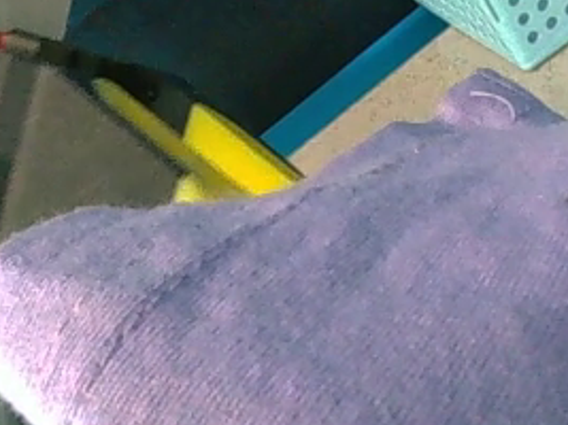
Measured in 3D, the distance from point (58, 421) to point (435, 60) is 595 mm.
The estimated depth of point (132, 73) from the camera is 223 mm.
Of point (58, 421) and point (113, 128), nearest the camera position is point (58, 421).
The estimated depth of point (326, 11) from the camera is 704 mm.
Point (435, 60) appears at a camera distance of 633 mm.
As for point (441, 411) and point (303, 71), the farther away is point (303, 71).
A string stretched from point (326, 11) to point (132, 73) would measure 504 mm.
